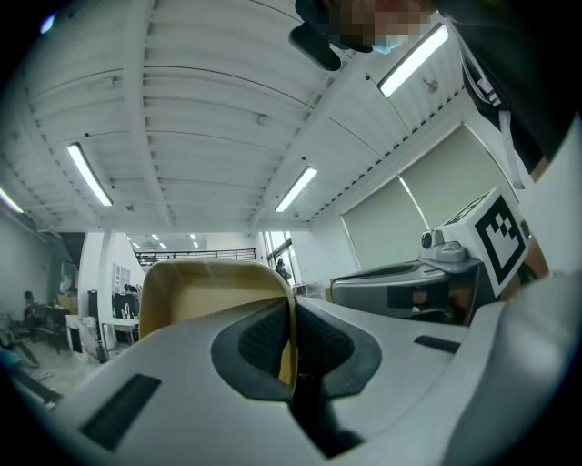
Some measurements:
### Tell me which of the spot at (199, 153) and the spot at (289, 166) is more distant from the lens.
the spot at (289, 166)

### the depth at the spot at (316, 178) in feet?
~8.8 feet

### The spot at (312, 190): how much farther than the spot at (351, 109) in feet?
~5.3 feet

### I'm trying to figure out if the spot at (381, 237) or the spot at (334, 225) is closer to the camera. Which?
the spot at (381, 237)

